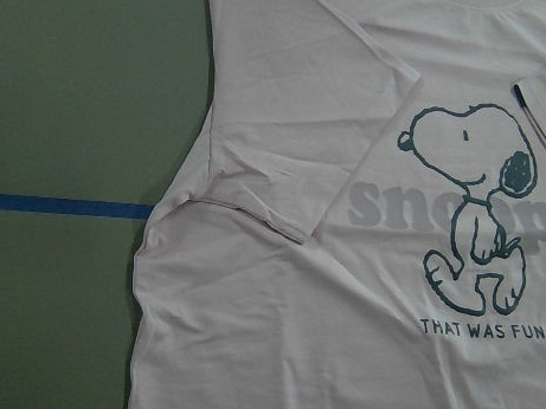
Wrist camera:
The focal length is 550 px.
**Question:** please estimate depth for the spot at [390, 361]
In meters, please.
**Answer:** 0.379 meters

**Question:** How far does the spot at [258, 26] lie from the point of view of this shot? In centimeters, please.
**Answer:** 41.8 centimeters

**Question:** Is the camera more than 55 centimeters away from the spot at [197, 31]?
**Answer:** no

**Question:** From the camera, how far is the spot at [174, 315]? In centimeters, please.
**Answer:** 35.2 centimeters

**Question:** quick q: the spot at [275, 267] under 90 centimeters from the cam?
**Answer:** yes

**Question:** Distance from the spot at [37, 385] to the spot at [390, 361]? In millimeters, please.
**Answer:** 227 millimeters

